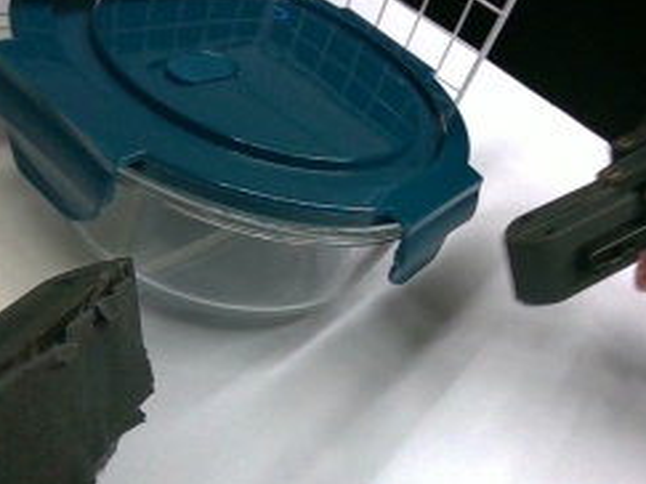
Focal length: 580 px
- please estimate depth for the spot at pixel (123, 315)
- It's about 0.078 metres away.
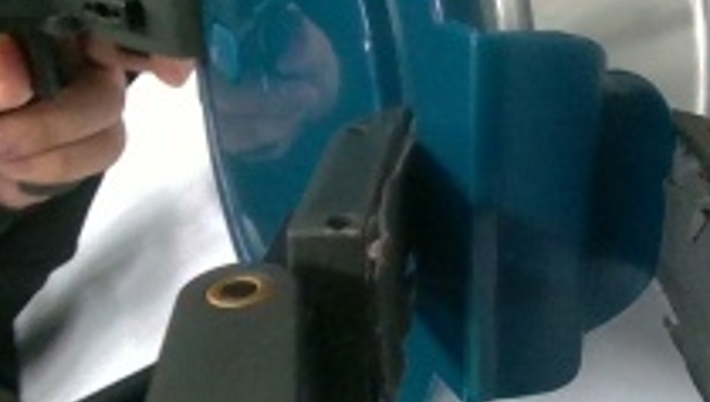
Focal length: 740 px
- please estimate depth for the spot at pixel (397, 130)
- It's about 0.089 metres away.
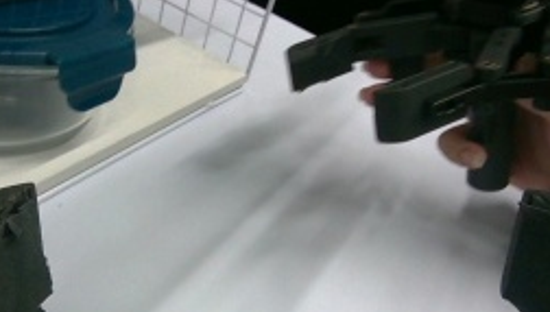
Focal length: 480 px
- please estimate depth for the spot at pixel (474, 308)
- It's about 0.289 metres away.
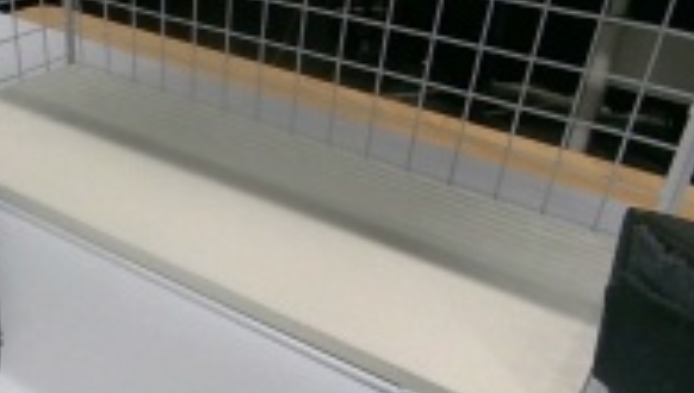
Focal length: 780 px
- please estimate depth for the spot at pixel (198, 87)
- It's about 0.538 metres away.
